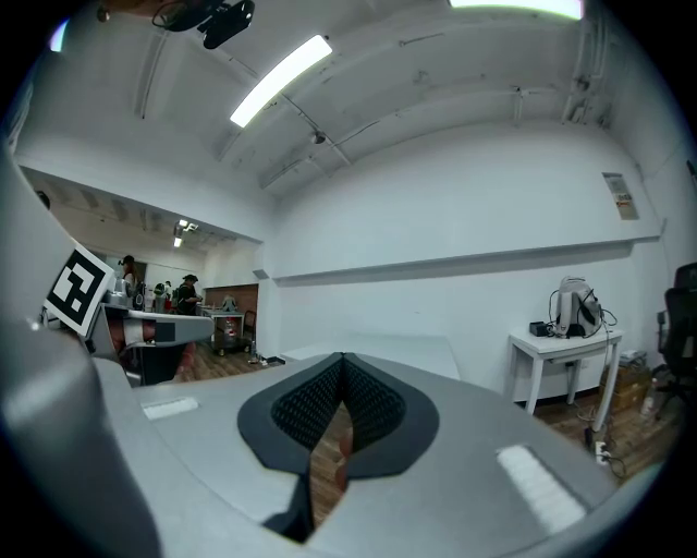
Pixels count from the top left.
[INFO] proximity winner the spot at [338, 244] vs the spot at [282, 263]: the spot at [338, 244]
[INFO] closer one (the spot at [292, 273], the spot at [366, 240]): the spot at [366, 240]
[INFO] depth gap the spot at [289, 171] vs the spot at [450, 138]: 79cm
[INFO] straight-line distance the spot at [289, 171] to the spot at [288, 270]: 147cm
[INFO] distance from camera to the spot at [288, 270]: 229cm
[INFO] the spot at [292, 273] → the spot at [450, 138] length: 256cm
